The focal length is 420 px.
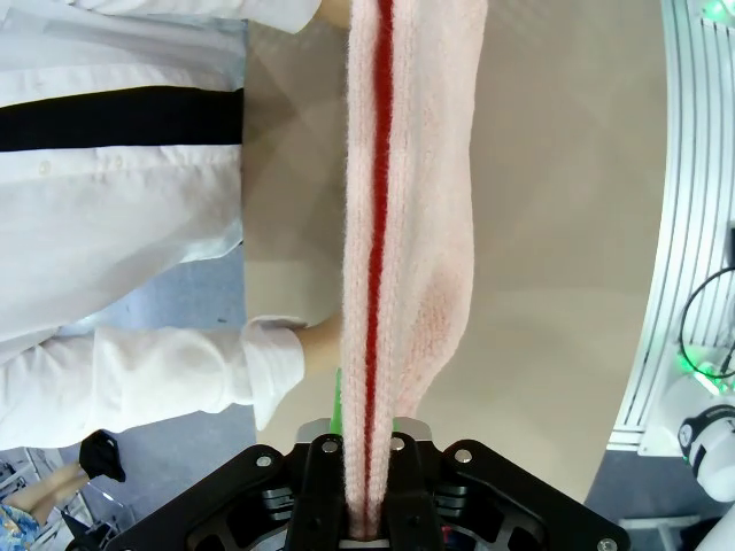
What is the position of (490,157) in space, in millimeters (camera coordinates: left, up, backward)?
(-157, 156, -492)

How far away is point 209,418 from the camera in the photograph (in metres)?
1.939

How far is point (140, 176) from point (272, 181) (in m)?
0.208

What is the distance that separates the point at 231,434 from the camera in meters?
1.919

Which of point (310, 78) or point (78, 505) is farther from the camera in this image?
point (78, 505)

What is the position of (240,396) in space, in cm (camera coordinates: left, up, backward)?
(14.3, -13.1, -44.8)

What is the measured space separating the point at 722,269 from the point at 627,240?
0.300 metres

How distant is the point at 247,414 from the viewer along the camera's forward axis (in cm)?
185.2

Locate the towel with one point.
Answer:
(401, 254)

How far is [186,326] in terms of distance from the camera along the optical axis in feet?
6.003

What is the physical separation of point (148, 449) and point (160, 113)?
95.39 inches

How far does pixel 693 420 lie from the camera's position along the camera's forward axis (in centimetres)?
50.4

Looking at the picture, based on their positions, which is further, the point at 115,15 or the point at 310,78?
the point at 310,78

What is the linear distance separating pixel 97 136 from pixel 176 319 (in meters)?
1.652

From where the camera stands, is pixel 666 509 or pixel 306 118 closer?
pixel 306 118

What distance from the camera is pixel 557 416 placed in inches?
21.61

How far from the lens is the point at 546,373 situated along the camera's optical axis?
53.9cm

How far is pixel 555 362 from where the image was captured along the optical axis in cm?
53.2
